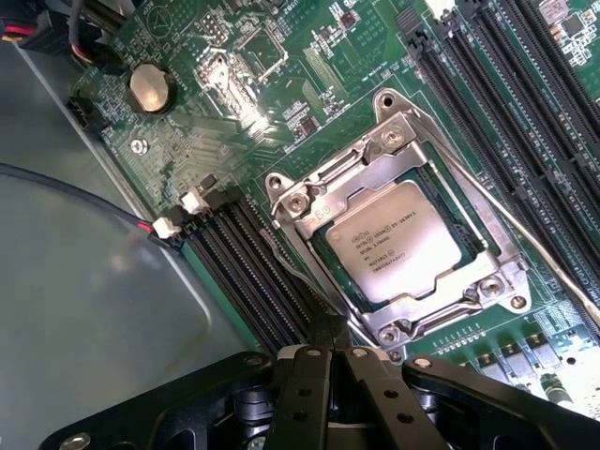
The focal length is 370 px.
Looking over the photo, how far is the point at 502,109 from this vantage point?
12.9cm

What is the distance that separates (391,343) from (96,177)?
154mm

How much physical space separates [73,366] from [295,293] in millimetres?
91

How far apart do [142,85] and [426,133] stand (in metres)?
0.123

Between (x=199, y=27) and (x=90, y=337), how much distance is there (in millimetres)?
130

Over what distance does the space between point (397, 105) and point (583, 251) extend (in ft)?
0.282

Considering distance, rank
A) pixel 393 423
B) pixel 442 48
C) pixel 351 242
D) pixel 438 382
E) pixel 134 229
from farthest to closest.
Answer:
pixel 134 229
pixel 351 242
pixel 442 48
pixel 438 382
pixel 393 423

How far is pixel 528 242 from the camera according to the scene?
13.8 cm

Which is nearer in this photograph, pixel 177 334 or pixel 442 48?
pixel 442 48

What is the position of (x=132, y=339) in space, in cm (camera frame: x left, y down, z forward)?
(6.5, 4.3, 14.2)

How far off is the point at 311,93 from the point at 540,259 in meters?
0.110

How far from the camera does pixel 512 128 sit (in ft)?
0.430

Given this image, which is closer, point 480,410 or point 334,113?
point 480,410

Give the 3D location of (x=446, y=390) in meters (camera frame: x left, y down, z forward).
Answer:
(-0.038, 0.041, 0.094)

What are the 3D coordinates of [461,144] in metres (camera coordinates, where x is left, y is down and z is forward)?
(-0.060, -0.031, 0.136)

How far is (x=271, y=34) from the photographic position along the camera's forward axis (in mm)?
147

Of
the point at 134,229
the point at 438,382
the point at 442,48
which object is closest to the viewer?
the point at 438,382

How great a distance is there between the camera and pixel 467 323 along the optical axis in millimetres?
155

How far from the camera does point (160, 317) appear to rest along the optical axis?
15.9 cm

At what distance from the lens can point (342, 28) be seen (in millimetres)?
139

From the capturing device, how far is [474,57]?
5.01 inches

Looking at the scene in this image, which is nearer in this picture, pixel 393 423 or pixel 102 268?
pixel 393 423

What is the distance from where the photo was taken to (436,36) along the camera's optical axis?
125 mm
